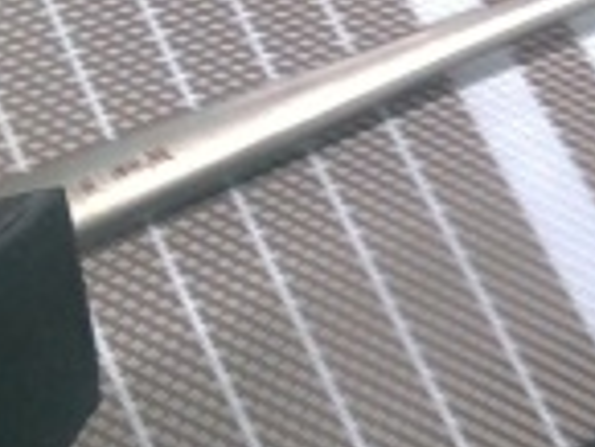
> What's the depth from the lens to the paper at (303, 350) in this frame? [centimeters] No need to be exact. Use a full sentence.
The camera can't see the paper from here.
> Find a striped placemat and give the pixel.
(285, 350)
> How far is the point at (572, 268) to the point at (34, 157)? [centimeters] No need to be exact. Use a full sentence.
The distance separating the point at (572, 268) and the point at (34, 157) is roughly 8 cm.
